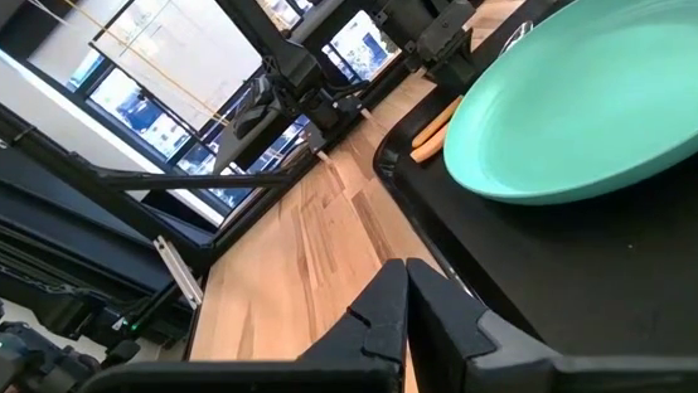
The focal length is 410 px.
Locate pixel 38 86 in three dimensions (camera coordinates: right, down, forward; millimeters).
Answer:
(-2329, -826, 3180)

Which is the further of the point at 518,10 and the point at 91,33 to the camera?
the point at 91,33

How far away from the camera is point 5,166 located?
2.740 m

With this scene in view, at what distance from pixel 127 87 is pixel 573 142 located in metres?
3.721

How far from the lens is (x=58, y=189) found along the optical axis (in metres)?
2.859

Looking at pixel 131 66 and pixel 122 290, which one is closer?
pixel 122 290

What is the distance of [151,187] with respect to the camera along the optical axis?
2.429 ft

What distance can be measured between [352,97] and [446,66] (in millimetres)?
349

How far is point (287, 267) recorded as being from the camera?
0.551 meters

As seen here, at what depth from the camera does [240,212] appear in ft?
2.757

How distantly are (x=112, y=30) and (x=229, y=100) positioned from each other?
0.947 metres

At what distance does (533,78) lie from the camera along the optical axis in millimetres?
398

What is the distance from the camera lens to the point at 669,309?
0.192 metres

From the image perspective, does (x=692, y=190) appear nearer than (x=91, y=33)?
Yes

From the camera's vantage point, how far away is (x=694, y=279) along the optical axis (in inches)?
7.61

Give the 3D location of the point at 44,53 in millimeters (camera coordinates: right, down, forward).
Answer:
(-2284, -1073, 3187)

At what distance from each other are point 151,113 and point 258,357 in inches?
137.68

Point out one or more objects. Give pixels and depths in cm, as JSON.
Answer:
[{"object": "plate", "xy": [601, 97], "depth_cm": 31.7}]
